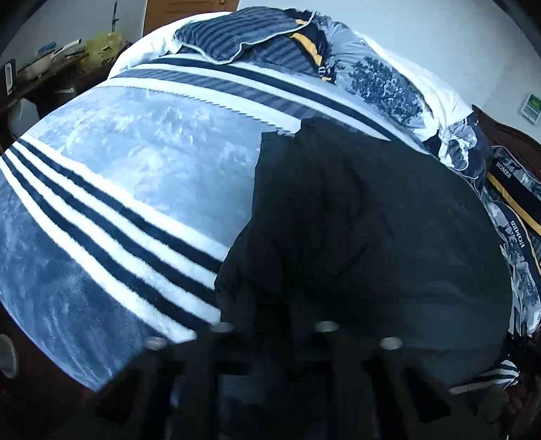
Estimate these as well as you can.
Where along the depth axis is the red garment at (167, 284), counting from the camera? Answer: Not in the image
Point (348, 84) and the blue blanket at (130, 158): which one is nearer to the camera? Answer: The blue blanket at (130, 158)
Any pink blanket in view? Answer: Nope
